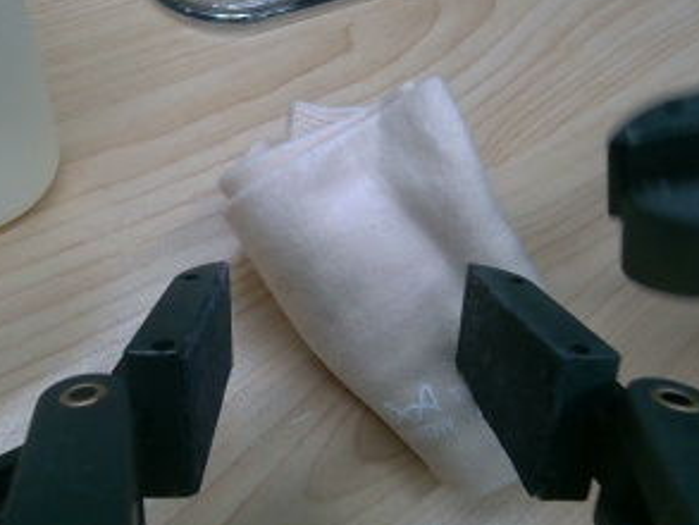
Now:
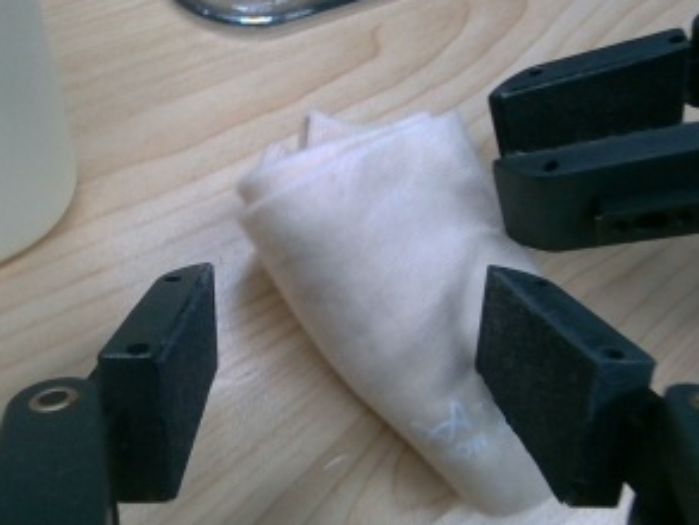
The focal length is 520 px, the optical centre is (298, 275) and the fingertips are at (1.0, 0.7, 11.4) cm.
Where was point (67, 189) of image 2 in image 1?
[50, 170]
